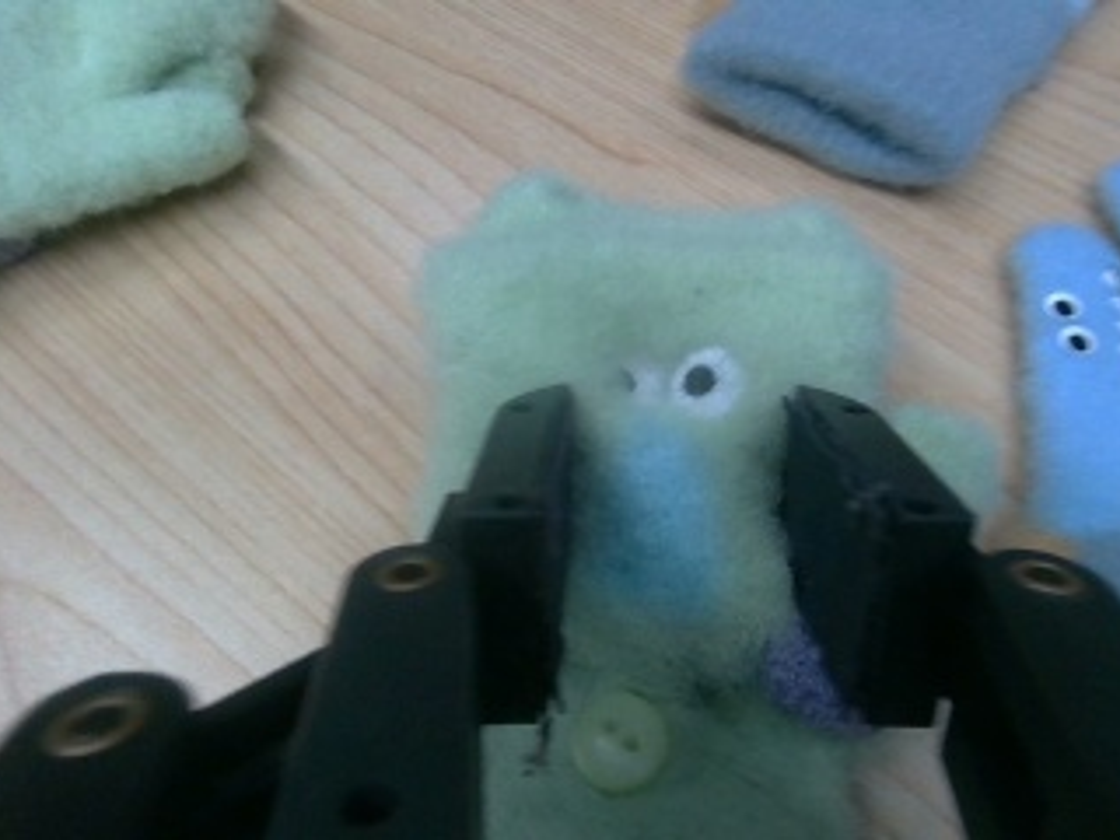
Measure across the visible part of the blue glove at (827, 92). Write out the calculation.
Actual size ≈ 6.2 cm
Endpoints: (698, 92), (1020, 92)
Apparent size = 1020 − 698 = 322 px
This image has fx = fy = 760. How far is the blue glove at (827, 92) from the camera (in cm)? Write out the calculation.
Distance from the camera = focal length × actual size / apparent size = 760 × 6.2 / 322 = 14.6 cm
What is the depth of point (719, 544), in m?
0.083
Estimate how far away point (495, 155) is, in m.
0.155
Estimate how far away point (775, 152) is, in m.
0.154
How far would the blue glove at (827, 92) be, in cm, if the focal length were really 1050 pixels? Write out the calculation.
Distance from the camera = focal length × actual size / apparent size = 1050 × 6.2 / 322 = 20.2 cm
